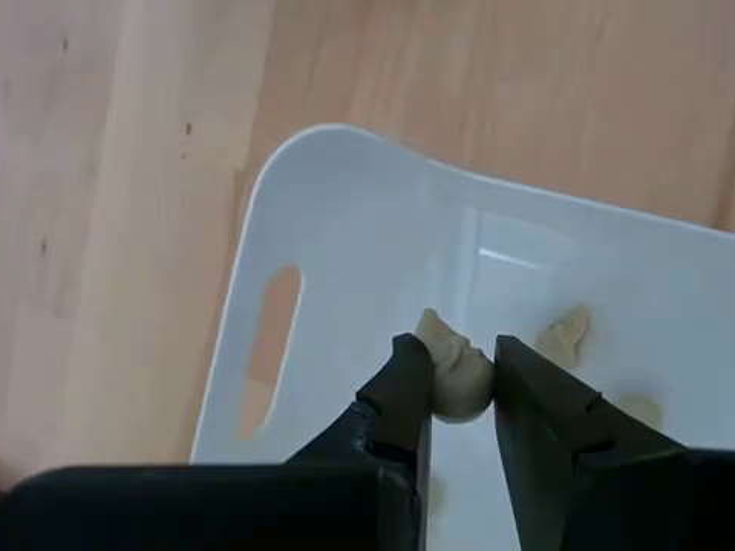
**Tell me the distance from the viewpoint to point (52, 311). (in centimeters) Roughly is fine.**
~29 centimeters

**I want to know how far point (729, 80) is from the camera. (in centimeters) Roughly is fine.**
~15 centimeters

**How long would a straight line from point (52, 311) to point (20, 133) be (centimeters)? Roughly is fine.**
~10 centimeters

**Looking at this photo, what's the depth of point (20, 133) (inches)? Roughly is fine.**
~12 inches

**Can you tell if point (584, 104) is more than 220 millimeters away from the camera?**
No

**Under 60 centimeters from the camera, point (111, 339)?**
Yes

